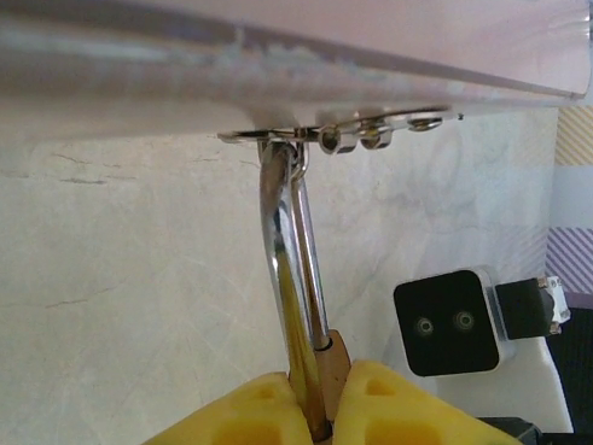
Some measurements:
Which sits closer to the camera, point (505, 164) or point (470, 385), in this frame? point (470, 385)
Please compute the straight-line distance between point (505, 164) and point (441, 434). (Unit: centimeters) No need to be exact. 38 centimeters
Report the depth difference of point (452, 220) with respect to point (103, 421). (Unit: centimeters) No need to be exact. 18 centimeters
If I'm looking through this camera, how far away is point (441, 434) (centimeters)? No need to be exact. 7 centimeters
what depth is point (384, 292) at
(Unit: centimeters) No need to be exact. 23 centimeters
how far away is point (384, 292) from point (103, 421)
(Unit: centimeters) No need to be exact. 14 centimeters
